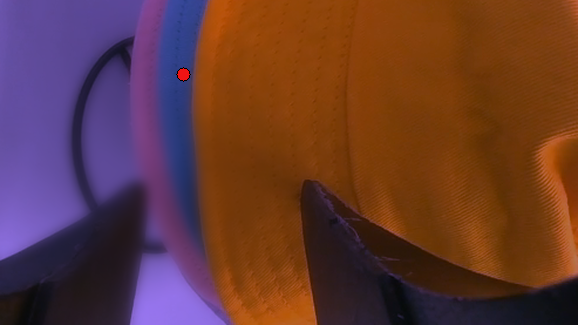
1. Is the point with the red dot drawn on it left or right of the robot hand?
left
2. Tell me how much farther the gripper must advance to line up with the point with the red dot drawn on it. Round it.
3 cm
